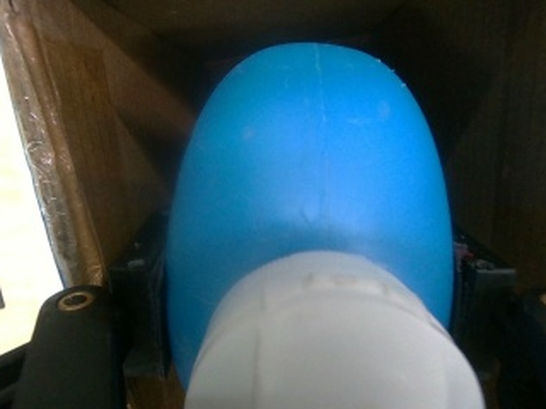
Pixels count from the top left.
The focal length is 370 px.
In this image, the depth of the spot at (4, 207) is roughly 25.2 cm.
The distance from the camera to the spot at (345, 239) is 6.9 cm.
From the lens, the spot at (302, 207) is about 6.8 cm away.
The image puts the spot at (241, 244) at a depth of 7.0 cm.
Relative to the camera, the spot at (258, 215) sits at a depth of 6.9 cm.
